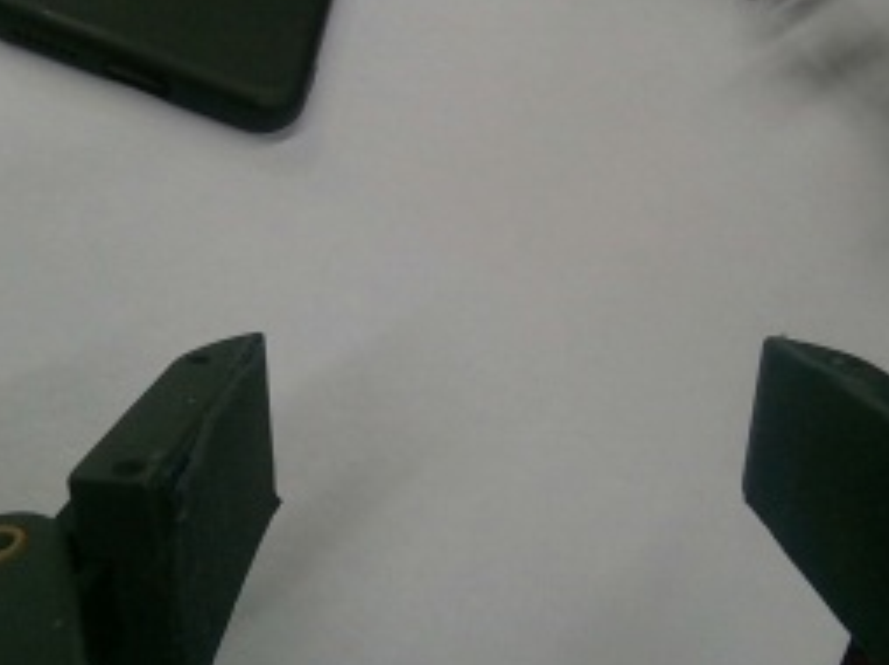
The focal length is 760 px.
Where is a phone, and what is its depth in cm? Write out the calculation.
Pixel: (201, 29)
Edges: (15, 45), (320, 45)
Span in pixels = 320 - 15 = 305 px
True span ~ 7.2 cm
Depth = focal length * true span / span in pixels = 760 * 7.2 / 305 = 17.9 cm
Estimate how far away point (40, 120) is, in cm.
16.6
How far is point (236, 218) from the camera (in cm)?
17.4
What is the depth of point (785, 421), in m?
0.098
